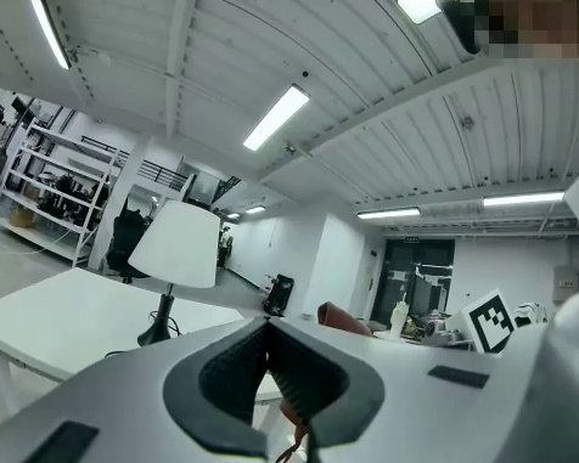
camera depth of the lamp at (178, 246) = 32.9 cm
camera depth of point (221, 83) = 175.8 cm
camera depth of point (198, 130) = 275.4 cm
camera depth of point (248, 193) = 477.6 cm
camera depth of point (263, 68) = 152.4 cm
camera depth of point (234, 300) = 353.7 cm
